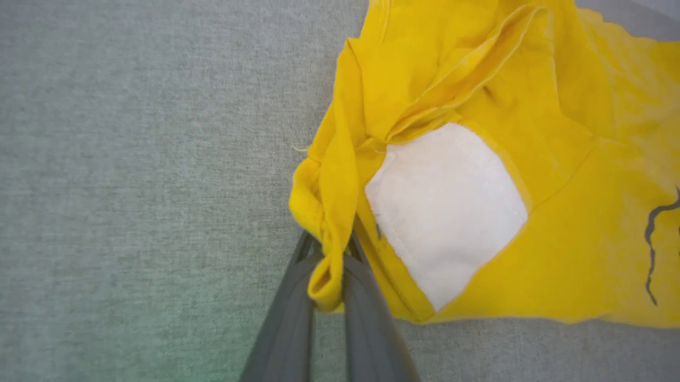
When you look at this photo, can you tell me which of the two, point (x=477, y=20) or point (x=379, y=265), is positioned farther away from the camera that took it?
point (x=477, y=20)
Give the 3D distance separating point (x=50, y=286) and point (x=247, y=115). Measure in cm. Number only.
8.9
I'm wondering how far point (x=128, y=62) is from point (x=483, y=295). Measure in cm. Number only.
17.3
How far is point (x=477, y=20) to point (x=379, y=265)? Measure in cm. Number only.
13.7
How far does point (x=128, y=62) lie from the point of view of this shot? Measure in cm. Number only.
10.9
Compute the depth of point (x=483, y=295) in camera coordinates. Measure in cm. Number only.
9.9
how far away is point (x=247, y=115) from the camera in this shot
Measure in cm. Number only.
11.1
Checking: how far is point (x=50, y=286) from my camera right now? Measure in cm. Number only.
8.0
